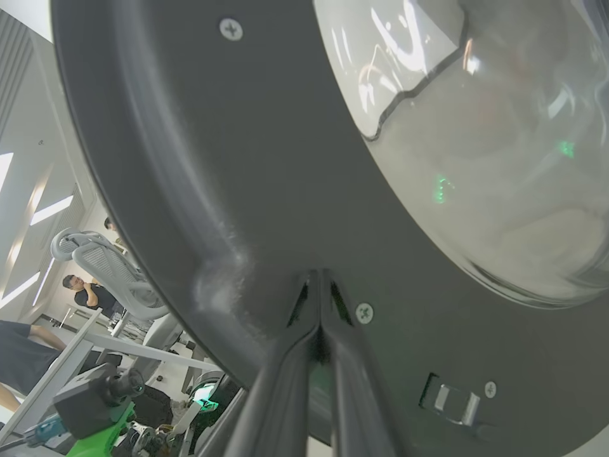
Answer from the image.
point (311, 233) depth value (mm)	111
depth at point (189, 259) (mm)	103
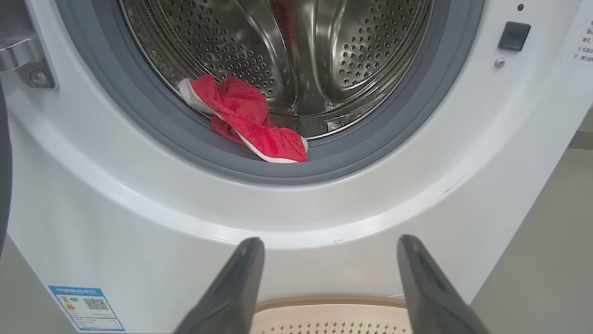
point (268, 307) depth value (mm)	427
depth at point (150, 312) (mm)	476
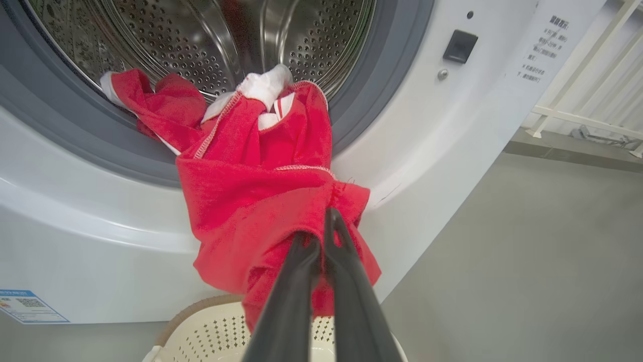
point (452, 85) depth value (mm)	208
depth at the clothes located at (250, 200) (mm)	179
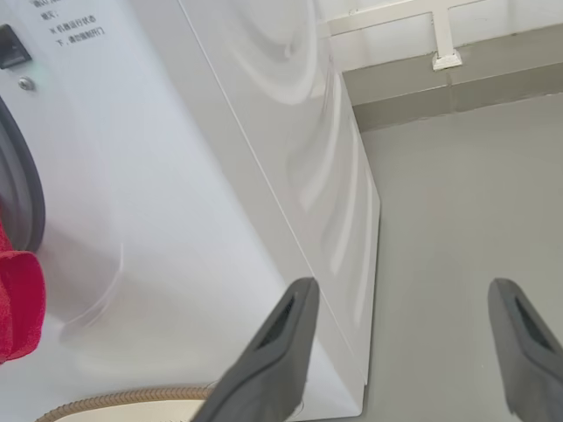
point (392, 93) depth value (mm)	944
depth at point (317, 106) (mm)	490
